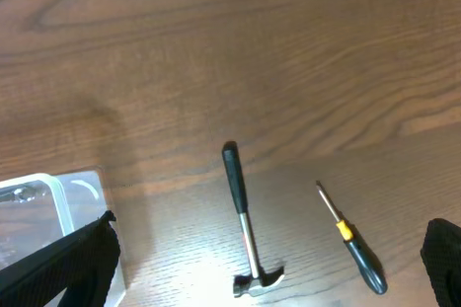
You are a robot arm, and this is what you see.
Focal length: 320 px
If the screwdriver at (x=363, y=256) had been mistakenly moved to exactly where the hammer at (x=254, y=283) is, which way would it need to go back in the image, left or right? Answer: right
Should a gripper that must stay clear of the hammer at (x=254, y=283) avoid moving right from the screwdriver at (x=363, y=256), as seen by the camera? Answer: no
